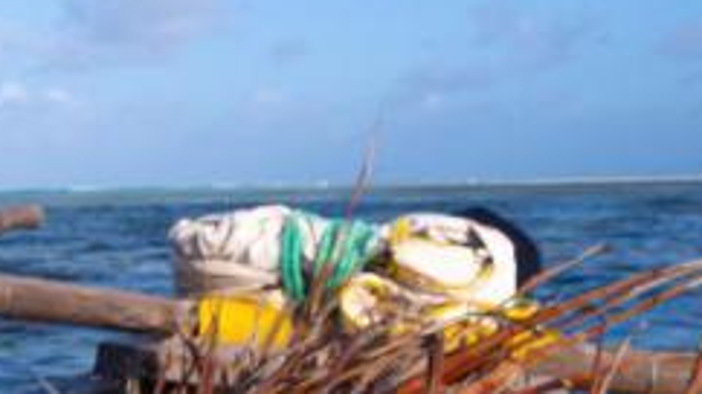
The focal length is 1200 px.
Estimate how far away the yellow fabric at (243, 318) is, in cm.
387.1
